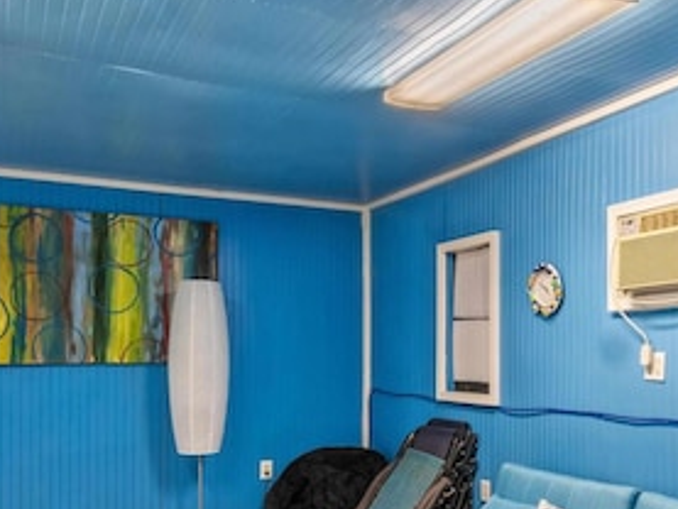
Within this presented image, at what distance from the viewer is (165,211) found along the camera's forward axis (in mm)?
5281

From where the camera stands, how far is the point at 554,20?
248 cm

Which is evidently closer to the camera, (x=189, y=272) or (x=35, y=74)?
(x=35, y=74)

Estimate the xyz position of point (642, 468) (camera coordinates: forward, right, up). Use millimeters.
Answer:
(2959, 1276, -897)

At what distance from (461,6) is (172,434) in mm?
3545

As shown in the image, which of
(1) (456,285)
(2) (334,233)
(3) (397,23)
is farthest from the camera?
(2) (334,233)

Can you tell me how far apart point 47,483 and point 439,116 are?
3235 millimetres

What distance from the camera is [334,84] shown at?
10.9ft

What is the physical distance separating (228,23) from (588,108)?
1607 millimetres

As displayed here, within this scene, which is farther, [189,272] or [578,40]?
[189,272]

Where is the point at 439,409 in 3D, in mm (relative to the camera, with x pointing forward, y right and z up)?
(4603, 623, -966)

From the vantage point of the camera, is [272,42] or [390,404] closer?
[272,42]

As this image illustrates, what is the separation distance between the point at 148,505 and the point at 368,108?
9.83 ft

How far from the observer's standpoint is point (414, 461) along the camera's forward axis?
14.4 ft

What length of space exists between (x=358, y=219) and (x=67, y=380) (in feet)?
7.35

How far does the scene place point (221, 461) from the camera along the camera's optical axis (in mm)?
5197

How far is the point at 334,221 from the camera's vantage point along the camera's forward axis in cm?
572

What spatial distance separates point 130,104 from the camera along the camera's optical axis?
3687 mm

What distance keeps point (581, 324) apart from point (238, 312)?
265cm

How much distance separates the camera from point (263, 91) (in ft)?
11.3

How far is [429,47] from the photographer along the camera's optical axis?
2.90 metres

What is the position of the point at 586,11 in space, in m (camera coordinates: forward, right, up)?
(2.39, 0.77, 0.74)

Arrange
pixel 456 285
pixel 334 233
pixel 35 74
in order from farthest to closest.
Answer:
pixel 334 233
pixel 456 285
pixel 35 74
